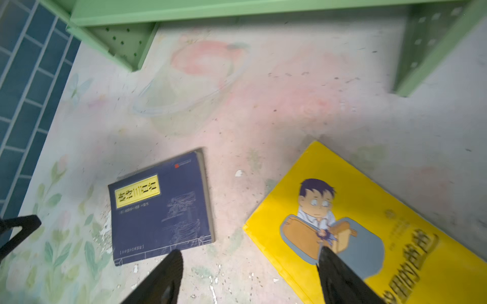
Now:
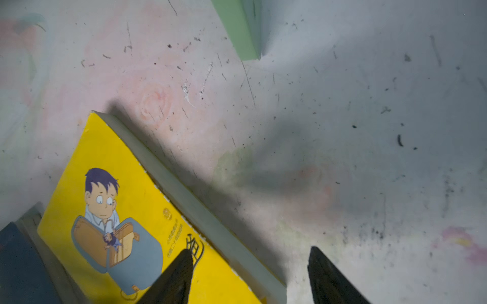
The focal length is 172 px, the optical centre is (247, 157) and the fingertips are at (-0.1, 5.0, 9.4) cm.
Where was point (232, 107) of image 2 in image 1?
[376, 120]
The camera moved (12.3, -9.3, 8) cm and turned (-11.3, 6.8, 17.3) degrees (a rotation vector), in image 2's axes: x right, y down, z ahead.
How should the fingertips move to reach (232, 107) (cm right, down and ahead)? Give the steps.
Match in image 1: (376, 120)
Lens distortion: small
With the camera's turn undone = (376, 120) rotated by (11.3, -6.8, -17.3) degrees = (334, 52)
Parallax in x = 334 − 232 = 102 px
Pixels from centre = 334 − 247 = 87 px
Depth = (focal length × move right − pixels from centre × move ahead) ÷ parallax = (172 × 12.3 − 87 × 8) ÷ 102 = (2115.6 − 696) ÷ 102 = 1419.6 ÷ 102 = 13.9 cm
Right of the camera ≈ -1.1 cm
Down from the camera ≈ -3.8 cm
From the fingertips = (right, down, depth) − fingertips = (-1.1, -3.8, 13.9) − (-0.1, 5.0, 9.4) = (-1.0, -8.8, 4.5) cm
Between the fingers? no
